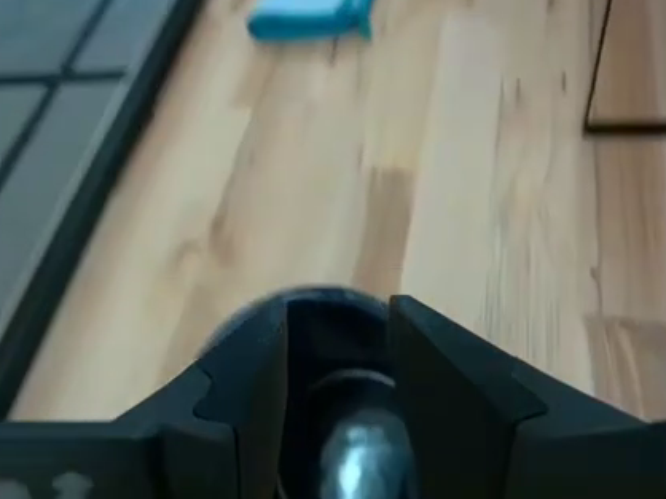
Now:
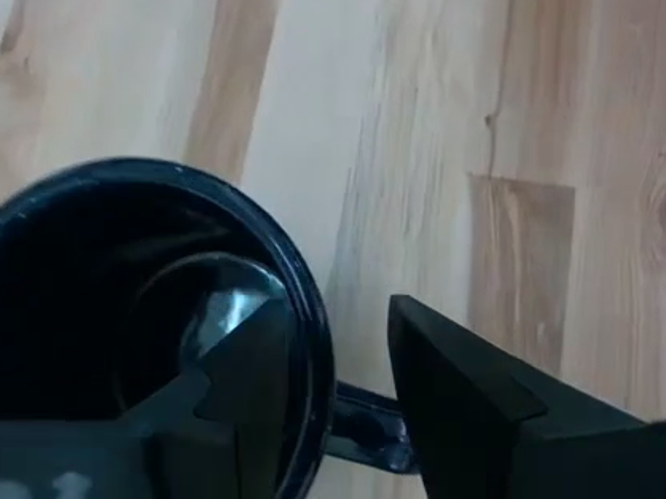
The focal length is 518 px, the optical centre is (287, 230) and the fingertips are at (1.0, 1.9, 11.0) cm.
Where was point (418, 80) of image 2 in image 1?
[530, 246]
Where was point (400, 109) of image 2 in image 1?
[517, 267]
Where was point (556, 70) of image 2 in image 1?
[645, 233]
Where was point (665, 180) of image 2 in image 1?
out of view
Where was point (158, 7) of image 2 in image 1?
[324, 198]
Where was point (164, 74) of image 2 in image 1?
[330, 244]
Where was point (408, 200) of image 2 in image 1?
[532, 336]
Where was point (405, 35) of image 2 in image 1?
[515, 213]
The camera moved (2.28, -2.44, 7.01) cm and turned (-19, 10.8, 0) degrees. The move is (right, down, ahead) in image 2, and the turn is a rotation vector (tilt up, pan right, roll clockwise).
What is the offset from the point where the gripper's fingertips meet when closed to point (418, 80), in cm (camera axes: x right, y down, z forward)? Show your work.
Match in image 1: (530, 246)
Lens distortion: small
With the camera's turn undone = (530, 246) rotated by (19, -10.8, 0) degrees = (427, 74)
Shift in x = 427 - 418 = 9 px, too small to triangulate
Estimated depth ≈ 21.7 cm
Right of the camera = (x - centre x) × depth / focal length = (418 - 287) × 21.7 / 518 = 5.5 cm
Down from the camera = (y - centre y) × depth / focal length = (80 - 230) × 21.7 / 518 = -6.3 cm
From the fingertips = (right, down, depth) - fingertips = (5.5, -6.3, 21.7) - (1.0, 1.9, 11.0) = (4.5, -8.2, 10.7) cm
Between the fingers? no
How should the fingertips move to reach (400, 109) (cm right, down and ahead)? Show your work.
Match in image 1: (517, 267)
Lens distortion: small
With the camera's turn undone = (517, 267) rotated by (19, -10.8, 0) degrees = (412, 95)
Shift in y = 95 - 109 = -14 px
Pixels from centre = 95 - 230 = -135 px
Depth = (focal length × move down - pixels from centre × move ahead) / shift = (518 × (-2.44) - (-135) × 7.01) / (-14) = (-1263.92 - (-946.35)) / (-14) = -317.57 / (-14) = 22.7 cm
Right of the camera = (x - centre x) × depth / focal length = (400 - 287) × 22.7 / 518 = 5.0 cm
Down from the camera = (y - centre y) × depth / focal length = (109 - 230) × 22.7 / 518 = -5.3 cm
From the fingertips = (right, down, depth) - fingertips = (5.0, -5.3, 22.7) - (1.0, 1.9, 11.0) = (4.0, -7.2, 11.7) cm
Between the fingers? no
